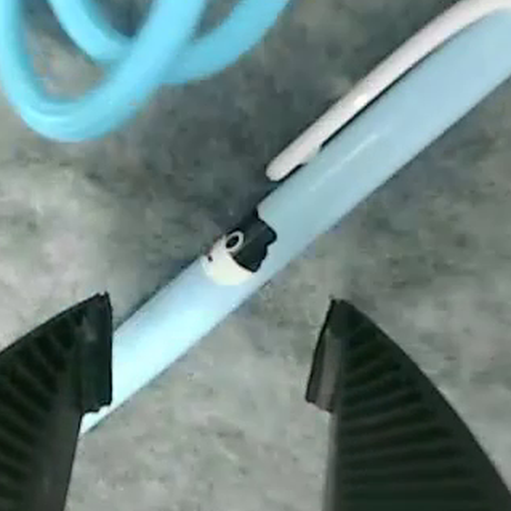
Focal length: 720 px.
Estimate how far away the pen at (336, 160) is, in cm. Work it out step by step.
Real size ≈ 1.5 cm
Edges: (310, 129), (367, 196)
Size in pixels = √((367 − 310)² + (196 − 129)²) = 88 px
Distance from the camera = focal length × real size ÷ size in pixels = 720 × 1.5 ÷ 88 = 12.3 cm
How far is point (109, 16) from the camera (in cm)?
11.4
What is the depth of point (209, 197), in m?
0.13
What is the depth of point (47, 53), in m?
0.12
